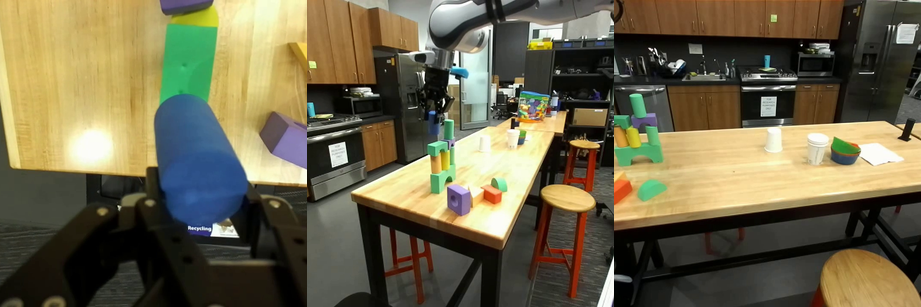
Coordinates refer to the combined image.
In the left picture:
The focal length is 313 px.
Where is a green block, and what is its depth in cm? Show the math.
Pixel: (186, 64)
Edges: (164, 63), (212, 68)
Span in the image = sqrt((212 - 164)^2 + (68 - 63)^2) = 48 px
Real span ≈ 3.6 cm
Distance from the camera = focal length * real span / span in the image = 313 * 3.6 / 48 = 23.5 cm
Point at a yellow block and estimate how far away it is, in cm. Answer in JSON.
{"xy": [201, 19], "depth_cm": 24.8}
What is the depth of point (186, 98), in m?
0.197
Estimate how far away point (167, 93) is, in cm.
24.2
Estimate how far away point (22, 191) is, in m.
1.759
